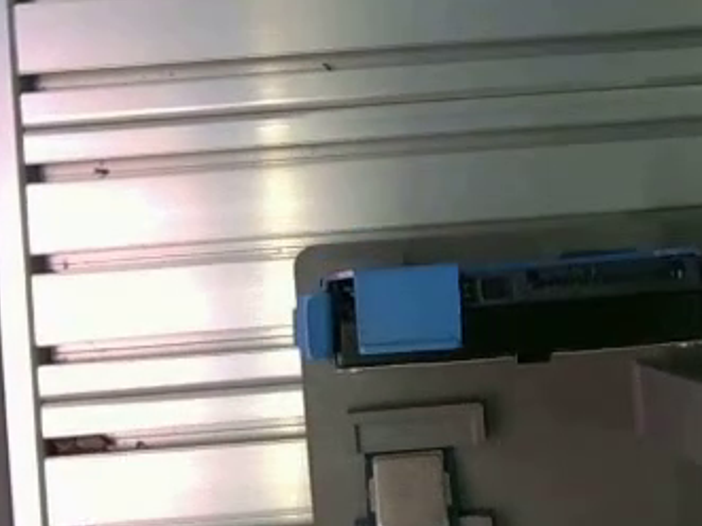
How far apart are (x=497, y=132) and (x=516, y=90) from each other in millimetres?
21

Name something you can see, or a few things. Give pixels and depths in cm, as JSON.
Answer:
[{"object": "disk", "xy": [560, 291], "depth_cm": 21.2}]

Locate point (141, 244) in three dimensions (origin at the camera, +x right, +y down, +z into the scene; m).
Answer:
(-0.091, -0.008, 0.378)

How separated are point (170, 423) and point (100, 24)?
17.8 cm

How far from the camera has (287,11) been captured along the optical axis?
1.228 feet

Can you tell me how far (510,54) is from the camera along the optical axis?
371 mm

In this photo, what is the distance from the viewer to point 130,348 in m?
0.378

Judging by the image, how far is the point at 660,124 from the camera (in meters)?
0.365

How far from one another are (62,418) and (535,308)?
0.809 feet

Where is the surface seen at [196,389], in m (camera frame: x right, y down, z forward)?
(-0.067, 0.055, 0.375)

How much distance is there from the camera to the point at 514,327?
0.695ft

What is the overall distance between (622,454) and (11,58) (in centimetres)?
31.9

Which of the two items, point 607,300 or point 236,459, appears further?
point 236,459

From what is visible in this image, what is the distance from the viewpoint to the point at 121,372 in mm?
378

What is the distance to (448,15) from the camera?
36.9 cm

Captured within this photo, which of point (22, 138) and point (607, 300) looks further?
point (22, 138)

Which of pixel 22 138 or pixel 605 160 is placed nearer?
pixel 605 160

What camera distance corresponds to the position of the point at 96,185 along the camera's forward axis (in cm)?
37.9
